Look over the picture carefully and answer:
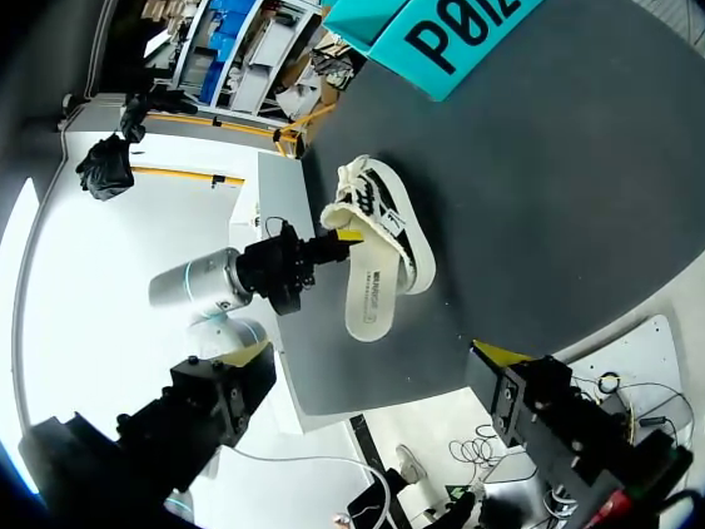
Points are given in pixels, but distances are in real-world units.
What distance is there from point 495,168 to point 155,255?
1876 mm

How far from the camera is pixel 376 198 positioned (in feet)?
1.218

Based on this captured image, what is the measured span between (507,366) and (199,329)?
431 millimetres

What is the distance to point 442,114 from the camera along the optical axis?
1.120ft

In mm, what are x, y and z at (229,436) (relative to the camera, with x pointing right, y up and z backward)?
(-43, -59, -69)

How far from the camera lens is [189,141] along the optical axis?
5.715ft

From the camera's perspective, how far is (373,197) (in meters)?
0.371

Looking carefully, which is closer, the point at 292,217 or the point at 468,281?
the point at 468,281

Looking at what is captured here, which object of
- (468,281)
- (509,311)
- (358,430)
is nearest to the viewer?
(509,311)

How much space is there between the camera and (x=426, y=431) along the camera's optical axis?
1.233 meters

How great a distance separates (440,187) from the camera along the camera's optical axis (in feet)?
1.159

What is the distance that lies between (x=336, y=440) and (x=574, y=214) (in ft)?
6.074

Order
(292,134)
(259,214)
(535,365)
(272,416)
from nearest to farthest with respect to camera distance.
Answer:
1. (535,365)
2. (259,214)
3. (272,416)
4. (292,134)

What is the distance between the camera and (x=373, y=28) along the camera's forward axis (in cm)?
39.8

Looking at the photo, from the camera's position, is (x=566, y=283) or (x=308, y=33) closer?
(x=566, y=283)

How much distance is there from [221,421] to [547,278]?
0.307 m

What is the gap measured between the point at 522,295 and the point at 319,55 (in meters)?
1.996

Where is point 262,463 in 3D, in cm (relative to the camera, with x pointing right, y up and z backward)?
(-56.9, -119.7, -119.1)

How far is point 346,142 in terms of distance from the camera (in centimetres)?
55.1

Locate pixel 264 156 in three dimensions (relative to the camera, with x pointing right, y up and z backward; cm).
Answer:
(-24.8, 29.7, -66.2)

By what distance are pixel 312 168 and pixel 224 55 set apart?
72.50 inches

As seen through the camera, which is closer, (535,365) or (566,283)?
(535,365)

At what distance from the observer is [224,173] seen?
211.7cm
